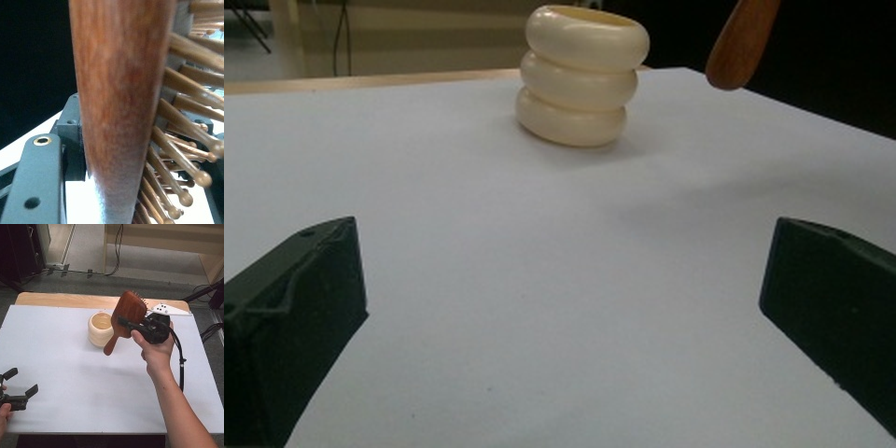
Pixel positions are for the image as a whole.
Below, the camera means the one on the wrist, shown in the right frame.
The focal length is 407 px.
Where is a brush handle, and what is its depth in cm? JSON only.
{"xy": [741, 43], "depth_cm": 25.7}
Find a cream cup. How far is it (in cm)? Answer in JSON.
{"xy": [583, 75], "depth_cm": 31.8}
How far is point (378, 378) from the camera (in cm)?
15.4
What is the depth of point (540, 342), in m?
0.179
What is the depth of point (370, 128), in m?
0.336
